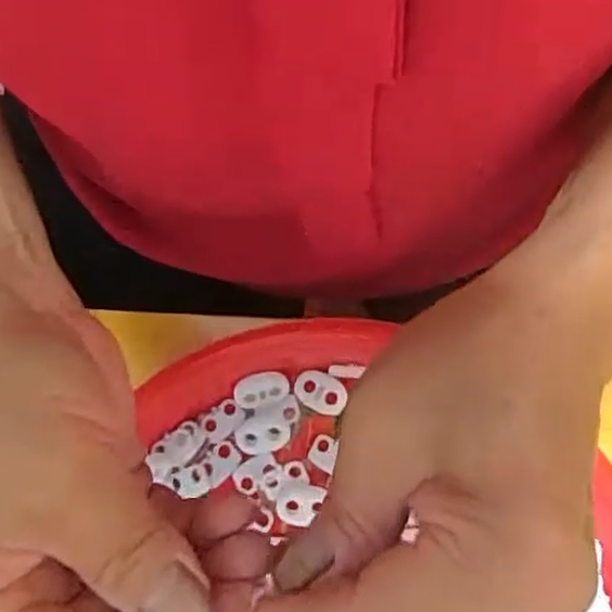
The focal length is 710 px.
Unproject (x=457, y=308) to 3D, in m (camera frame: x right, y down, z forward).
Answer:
(0.040, 0.001, 0.187)

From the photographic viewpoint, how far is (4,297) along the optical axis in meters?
0.197

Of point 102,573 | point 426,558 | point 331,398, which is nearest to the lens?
point 426,558

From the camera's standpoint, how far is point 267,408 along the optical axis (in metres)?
0.300

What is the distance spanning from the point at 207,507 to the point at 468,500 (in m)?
0.083

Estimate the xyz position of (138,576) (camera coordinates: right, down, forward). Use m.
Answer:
(-0.041, 0.067, 0.187)

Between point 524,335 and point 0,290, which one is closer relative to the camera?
point 524,335

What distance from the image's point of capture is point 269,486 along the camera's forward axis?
0.295 metres

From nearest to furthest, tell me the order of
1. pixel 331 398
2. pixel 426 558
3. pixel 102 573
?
pixel 426 558 < pixel 102 573 < pixel 331 398

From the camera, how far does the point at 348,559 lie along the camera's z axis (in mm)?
187

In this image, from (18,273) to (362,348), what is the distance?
0.452 feet

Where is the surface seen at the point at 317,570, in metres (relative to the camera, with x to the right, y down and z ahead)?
(0.003, 0.068, 0.192)

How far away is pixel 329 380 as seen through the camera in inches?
11.70

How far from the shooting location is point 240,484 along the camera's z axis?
29.7 cm

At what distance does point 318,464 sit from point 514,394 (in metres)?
0.144

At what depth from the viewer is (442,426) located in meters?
0.168

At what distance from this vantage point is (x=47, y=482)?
17.4 cm

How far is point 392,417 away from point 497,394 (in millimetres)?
28

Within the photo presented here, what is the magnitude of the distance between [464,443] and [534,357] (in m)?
0.027

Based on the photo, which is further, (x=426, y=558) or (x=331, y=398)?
(x=331, y=398)

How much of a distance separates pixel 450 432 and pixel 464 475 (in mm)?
10

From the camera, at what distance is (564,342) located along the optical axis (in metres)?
0.175

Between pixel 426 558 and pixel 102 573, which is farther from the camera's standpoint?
pixel 102 573
